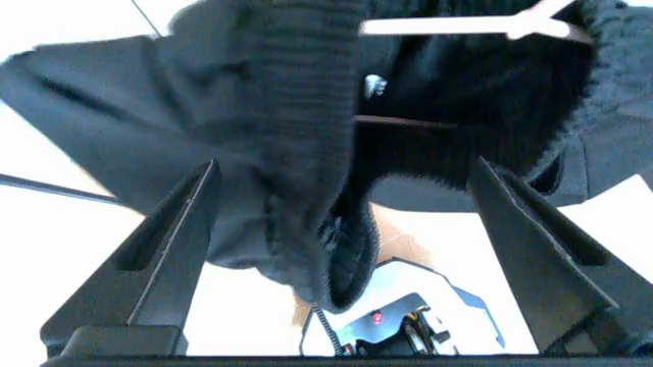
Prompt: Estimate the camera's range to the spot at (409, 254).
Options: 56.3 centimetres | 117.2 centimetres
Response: 117.2 centimetres

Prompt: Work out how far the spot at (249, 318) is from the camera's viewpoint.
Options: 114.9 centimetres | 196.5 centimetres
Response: 114.9 centimetres

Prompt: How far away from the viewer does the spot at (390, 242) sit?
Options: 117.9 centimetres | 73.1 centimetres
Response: 117.9 centimetres

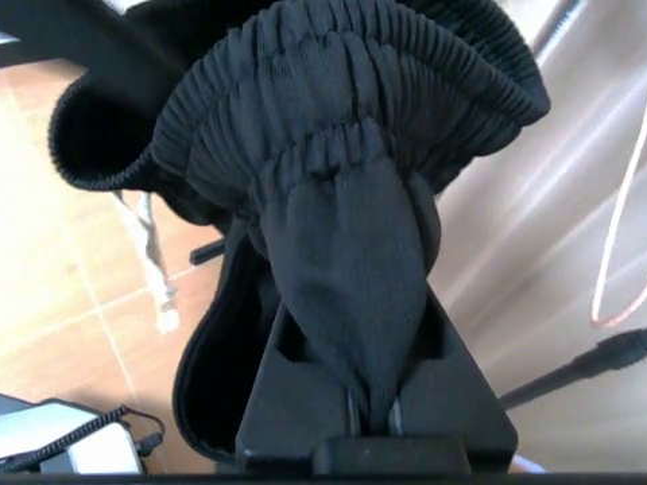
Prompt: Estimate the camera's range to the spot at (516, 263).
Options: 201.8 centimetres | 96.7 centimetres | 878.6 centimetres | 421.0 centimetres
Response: 96.7 centimetres

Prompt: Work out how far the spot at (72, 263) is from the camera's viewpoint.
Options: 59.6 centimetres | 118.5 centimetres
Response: 118.5 centimetres

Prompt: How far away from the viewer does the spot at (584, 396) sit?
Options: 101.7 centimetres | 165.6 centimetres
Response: 101.7 centimetres

